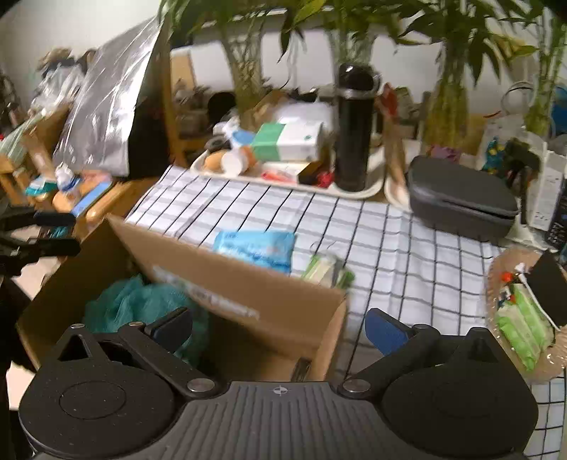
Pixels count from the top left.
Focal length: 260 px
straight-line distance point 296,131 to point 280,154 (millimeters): 59
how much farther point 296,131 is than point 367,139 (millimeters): 78
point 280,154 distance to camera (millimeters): 509
